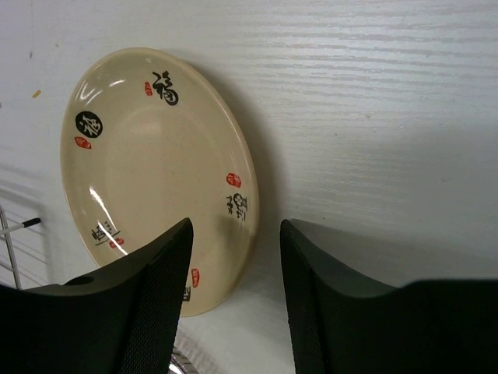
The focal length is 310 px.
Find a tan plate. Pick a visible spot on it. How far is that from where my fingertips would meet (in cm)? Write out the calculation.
Where the fingertips would meet: pixel (236, 225), depth ≈ 14.9 cm
Tan plate: pixel (148, 164), depth ≈ 18.9 cm
Forward = object depth − fingertip depth = 18.9 − 14.9 = 4.0 cm
Right of the fingertips ≈ -5.6 cm
Down from the fingertips ≈ -3.4 cm
Total distance = √(forward² + right² + down²) = √(4.0² + (-5.6)² + (-3.4)²) = 7.7 cm
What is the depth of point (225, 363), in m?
0.195
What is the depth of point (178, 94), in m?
0.162
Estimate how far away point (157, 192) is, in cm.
19.0
